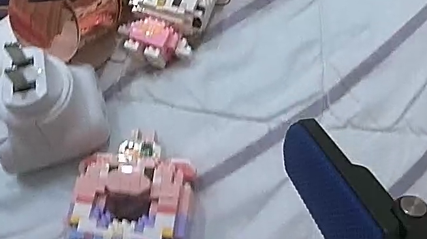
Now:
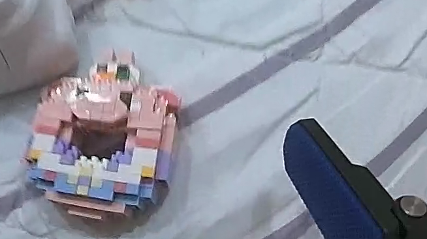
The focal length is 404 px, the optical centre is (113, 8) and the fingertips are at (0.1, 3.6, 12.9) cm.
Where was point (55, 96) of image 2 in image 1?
[90, 171]
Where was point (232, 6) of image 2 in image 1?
[242, 83]
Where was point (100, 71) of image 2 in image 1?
[128, 149]
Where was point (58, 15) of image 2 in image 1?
[90, 103]
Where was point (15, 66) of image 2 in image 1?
[55, 145]
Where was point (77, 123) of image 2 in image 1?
[109, 194]
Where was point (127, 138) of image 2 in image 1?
[151, 205]
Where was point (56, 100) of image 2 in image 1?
[91, 174]
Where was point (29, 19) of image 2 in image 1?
[65, 108]
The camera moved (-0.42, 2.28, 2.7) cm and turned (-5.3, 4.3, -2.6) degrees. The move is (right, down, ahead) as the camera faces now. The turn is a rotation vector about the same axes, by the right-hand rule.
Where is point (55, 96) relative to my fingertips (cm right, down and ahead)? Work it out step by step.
Match in image 1: (90, 171)
Lens distortion: too large to triangulate
Estimated depth ≈ 14.4 cm
Right of the camera = (x − centre x) × depth / focal length = (55 − 113) × 14.4 / 404 = -2.1 cm
Down from the camera = (y − centre y) × depth / focal length = (96 − 8) × 14.4 / 404 = 3.1 cm
Offset = (right, down, depth) − fingertips = (-2.1, 3.1, 14.4) − (0.1, 3.6, 12.9) = (-2.2, -0.5, 1.5) cm
Would the fingertips close on that exact spot? no
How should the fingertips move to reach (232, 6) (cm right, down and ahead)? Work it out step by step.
Match in image 1: (242, 83)
Lens distortion: too large to triangulate
Estimated depth ≈ 17.4 cm
Right of the camera ≈ 5.3 cm
Down from the camera ≈ -0.1 cm
Offset = (right, down, depth) − fingertips = (5.3, -0.1, 17.4) − (0.1, 3.6, 12.9) = (5.2, -3.7, 4.5) cm
Would the fingertips close on that exact spot? no
